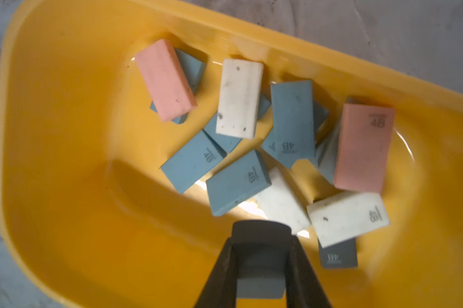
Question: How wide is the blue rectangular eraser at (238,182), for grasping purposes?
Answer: 25mm.

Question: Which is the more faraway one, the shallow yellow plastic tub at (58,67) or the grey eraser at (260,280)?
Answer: The shallow yellow plastic tub.

